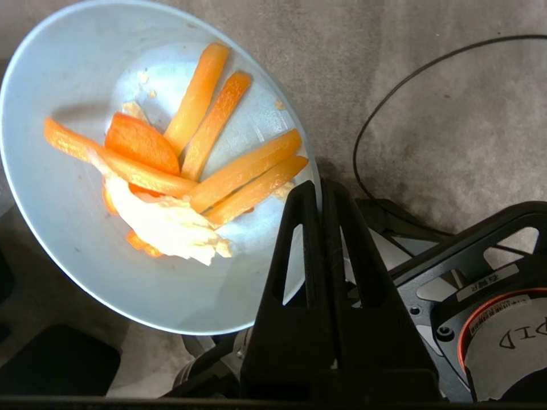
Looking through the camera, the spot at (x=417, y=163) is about 28 in away.
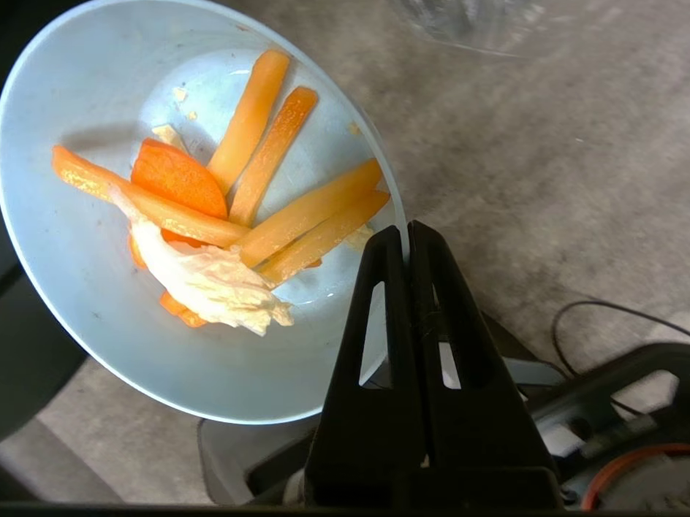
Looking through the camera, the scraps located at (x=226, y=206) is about 6 in away.
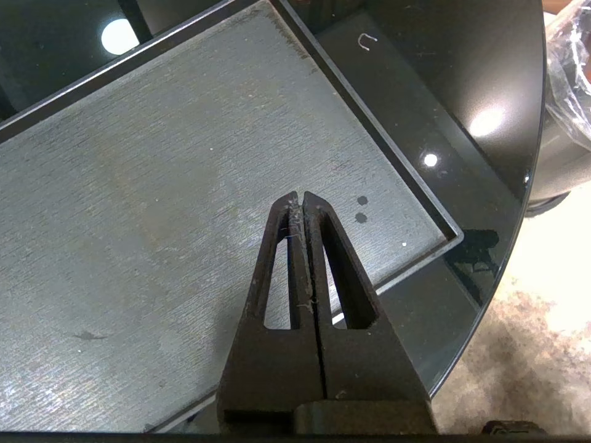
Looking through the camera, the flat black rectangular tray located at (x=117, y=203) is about 11 in away.
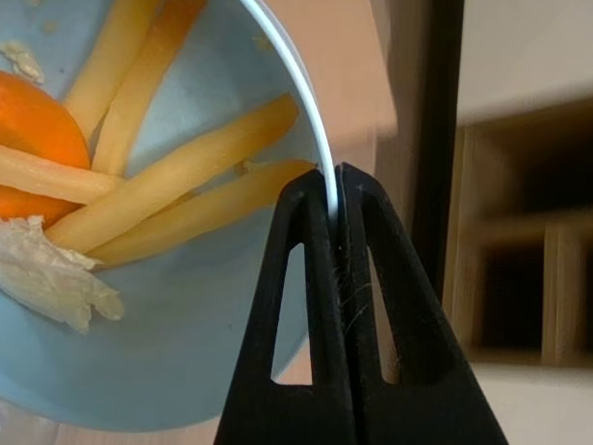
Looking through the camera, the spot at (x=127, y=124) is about 6 in away.
